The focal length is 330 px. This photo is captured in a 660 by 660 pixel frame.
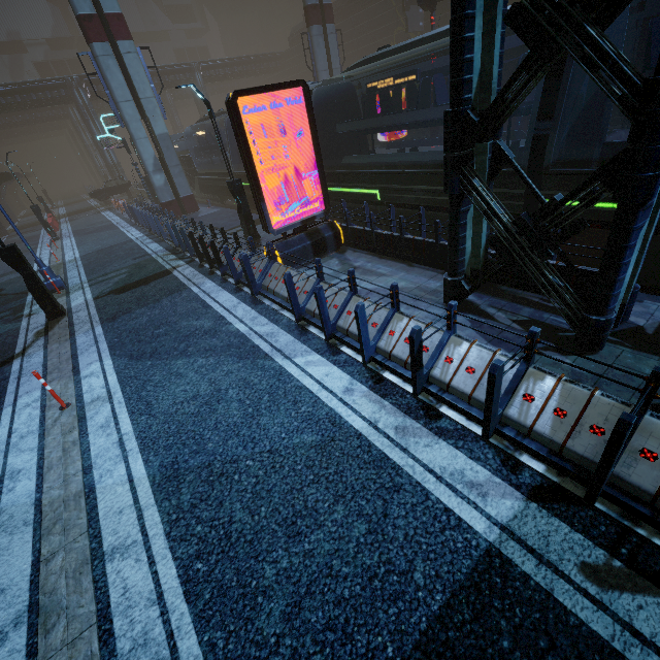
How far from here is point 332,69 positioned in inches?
977

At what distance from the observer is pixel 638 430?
354cm

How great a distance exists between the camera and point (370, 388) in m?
5.69

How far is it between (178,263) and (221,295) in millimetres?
4912

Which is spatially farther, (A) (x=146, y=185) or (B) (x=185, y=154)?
(A) (x=146, y=185)

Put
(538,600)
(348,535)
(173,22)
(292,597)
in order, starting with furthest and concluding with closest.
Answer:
(173,22)
(348,535)
(292,597)
(538,600)

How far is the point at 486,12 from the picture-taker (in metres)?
5.08

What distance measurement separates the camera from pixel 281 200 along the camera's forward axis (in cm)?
1633

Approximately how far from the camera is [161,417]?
19.9 feet

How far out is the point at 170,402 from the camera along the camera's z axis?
6.37m

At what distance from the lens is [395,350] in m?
5.83

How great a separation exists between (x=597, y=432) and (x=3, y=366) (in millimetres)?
12947

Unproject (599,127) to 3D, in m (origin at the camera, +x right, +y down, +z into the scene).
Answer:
(6.19, -4.65, 7.57)

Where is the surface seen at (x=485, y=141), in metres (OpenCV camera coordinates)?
(2.81, -3.41, 5.98)

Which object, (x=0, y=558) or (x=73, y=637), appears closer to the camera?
(x=73, y=637)

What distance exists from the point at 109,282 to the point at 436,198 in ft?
41.8

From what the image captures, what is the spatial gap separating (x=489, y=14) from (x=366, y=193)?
21.1ft

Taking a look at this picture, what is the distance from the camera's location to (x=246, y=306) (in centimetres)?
920

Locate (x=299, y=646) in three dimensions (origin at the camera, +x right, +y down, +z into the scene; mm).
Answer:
(-284, 2954, 3084)

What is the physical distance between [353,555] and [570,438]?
2.84m

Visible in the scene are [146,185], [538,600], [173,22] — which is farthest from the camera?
[173,22]

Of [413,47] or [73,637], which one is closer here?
[73,637]

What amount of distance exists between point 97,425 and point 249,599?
181 inches
